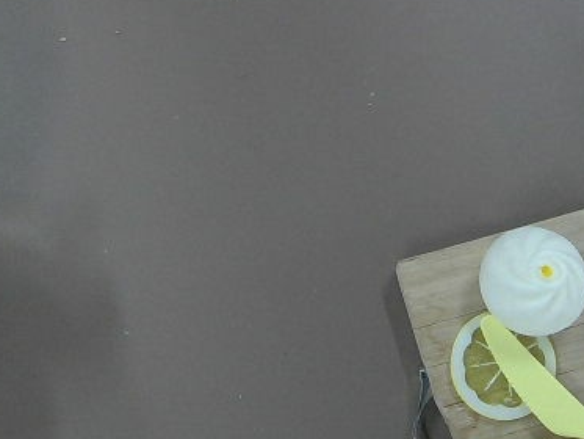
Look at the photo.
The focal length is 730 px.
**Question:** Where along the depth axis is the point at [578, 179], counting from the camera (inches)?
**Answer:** Roughly 17.2 in.

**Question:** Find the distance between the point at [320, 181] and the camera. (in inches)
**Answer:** Depth: 18.0 in.

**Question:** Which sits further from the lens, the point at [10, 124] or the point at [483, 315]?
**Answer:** The point at [10, 124] is farther.

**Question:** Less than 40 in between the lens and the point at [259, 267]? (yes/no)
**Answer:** yes

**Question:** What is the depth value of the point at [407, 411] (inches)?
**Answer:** The camera is 16.5 in from the point at [407, 411].

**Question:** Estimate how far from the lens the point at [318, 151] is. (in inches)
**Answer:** Roughly 18.2 in from the viewpoint.

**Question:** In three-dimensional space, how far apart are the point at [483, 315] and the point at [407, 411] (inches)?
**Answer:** Roughly 2.7 in.

